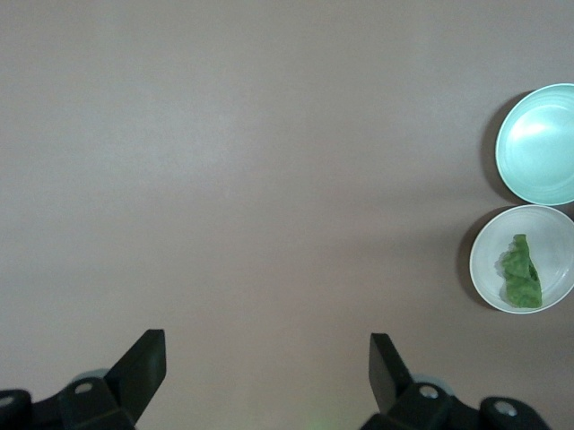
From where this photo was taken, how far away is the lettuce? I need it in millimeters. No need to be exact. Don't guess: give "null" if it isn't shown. It's roughly 600 millimetres from the lens.
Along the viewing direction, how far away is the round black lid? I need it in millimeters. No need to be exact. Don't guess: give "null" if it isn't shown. null
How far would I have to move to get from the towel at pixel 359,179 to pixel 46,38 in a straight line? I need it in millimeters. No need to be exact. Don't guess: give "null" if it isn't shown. null
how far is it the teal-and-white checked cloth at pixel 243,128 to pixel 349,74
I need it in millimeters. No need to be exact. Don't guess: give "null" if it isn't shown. null
